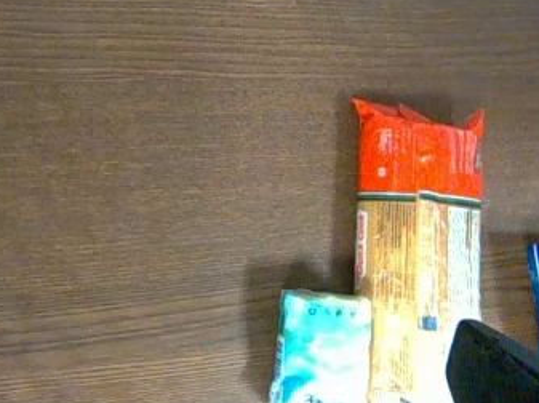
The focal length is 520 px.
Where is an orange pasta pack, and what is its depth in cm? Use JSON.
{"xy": [421, 165], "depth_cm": 33.2}
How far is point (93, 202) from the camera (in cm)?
32.7
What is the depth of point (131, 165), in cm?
33.4
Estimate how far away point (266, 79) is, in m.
0.36
